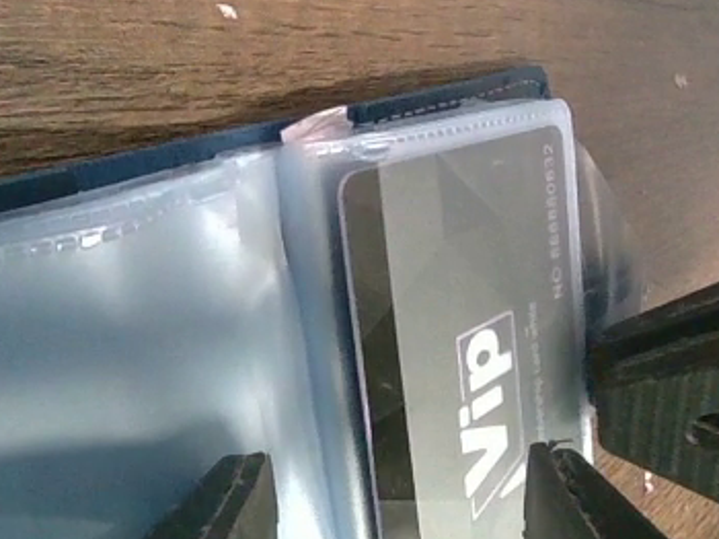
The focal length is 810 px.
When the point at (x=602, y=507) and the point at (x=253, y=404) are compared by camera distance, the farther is the point at (x=253, y=404).
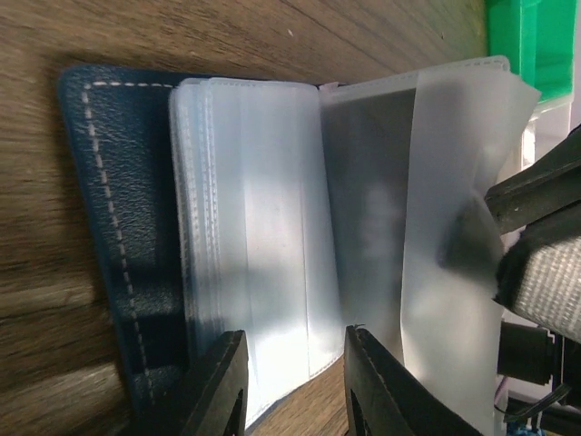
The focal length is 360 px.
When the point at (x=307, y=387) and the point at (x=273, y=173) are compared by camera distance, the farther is the point at (x=307, y=387).
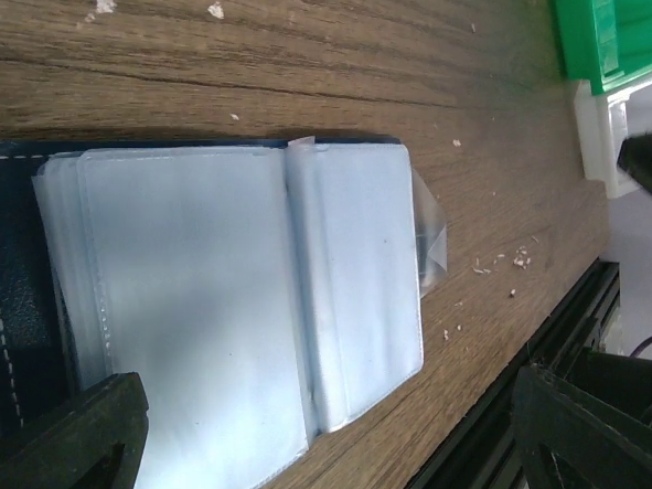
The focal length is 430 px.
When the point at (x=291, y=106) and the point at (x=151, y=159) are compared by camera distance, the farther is the point at (x=291, y=106).
